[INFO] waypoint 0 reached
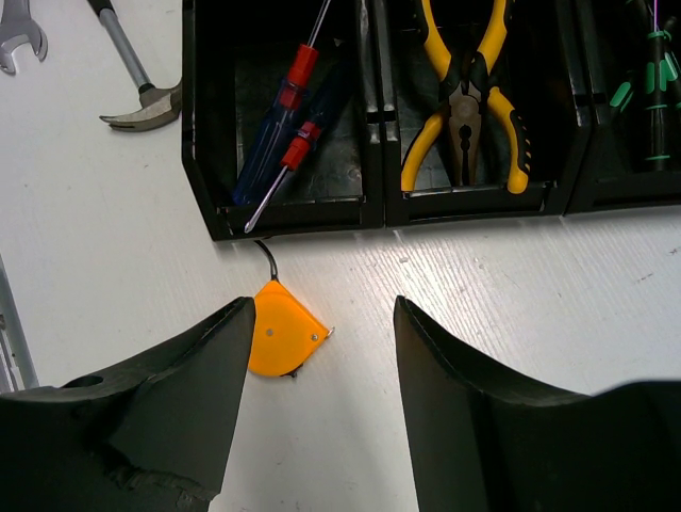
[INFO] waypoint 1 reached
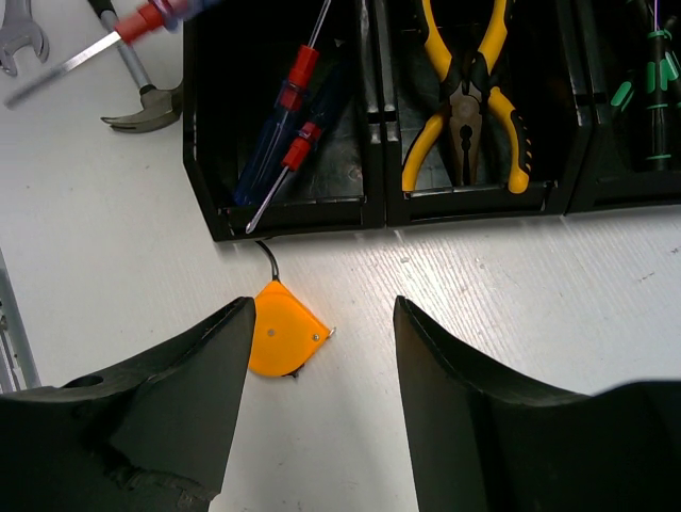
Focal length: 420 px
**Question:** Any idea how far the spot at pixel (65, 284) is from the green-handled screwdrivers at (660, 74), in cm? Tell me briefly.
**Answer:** roughly 46 cm

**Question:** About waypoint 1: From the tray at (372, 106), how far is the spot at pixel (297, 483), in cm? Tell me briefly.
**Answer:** approx 25 cm

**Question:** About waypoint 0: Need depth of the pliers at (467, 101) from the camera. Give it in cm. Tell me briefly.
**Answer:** Somewhere near 28 cm.

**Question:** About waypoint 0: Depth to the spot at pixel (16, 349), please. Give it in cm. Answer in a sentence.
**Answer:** It's 31 cm away.

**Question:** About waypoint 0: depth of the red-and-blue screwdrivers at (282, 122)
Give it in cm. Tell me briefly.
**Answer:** Around 29 cm.

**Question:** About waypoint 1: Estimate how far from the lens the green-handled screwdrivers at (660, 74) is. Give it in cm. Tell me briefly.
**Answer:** About 28 cm from the camera.

